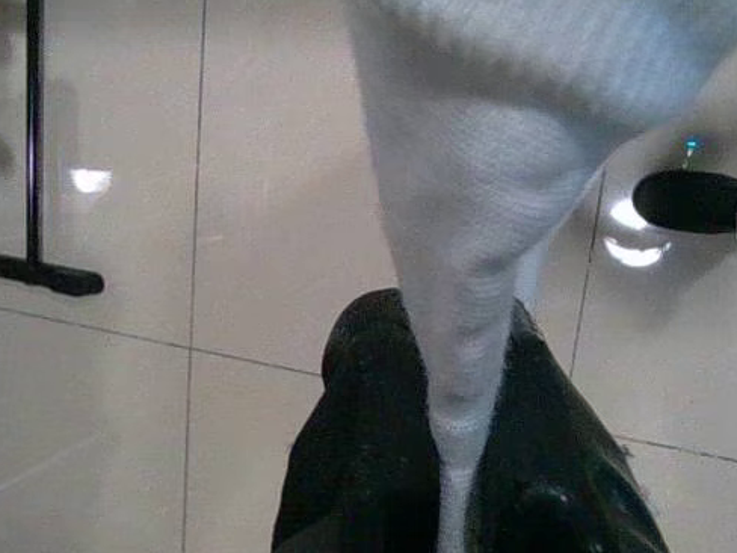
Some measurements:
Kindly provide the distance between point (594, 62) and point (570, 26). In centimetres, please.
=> 0.5
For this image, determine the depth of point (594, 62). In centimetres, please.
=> 6.6
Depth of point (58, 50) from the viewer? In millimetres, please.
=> 899
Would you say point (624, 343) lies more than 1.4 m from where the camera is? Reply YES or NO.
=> NO
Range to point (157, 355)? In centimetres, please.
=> 92.5
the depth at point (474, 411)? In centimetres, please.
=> 6.2
